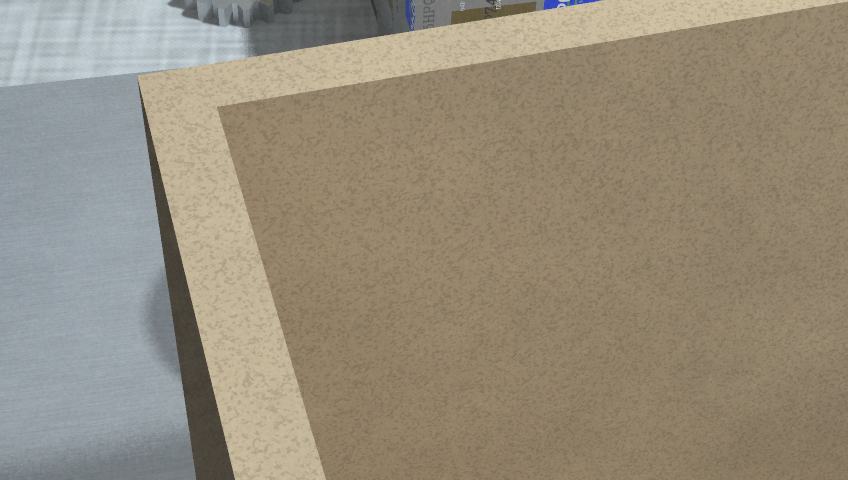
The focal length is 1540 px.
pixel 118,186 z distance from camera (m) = 0.492
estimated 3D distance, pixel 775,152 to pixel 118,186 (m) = 0.250
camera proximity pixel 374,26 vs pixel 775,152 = pixel 775,152
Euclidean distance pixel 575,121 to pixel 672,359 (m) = 0.082
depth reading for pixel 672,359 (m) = 0.345
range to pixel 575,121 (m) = 0.285
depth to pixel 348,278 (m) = 0.297
